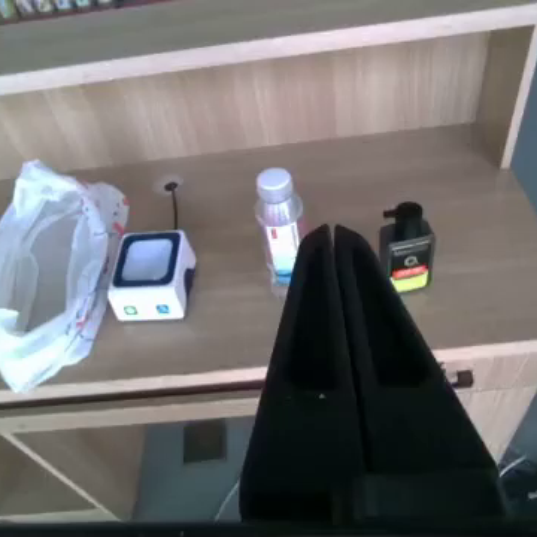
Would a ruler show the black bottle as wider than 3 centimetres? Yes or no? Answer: yes
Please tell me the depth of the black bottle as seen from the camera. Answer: approx. 59.9 centimetres
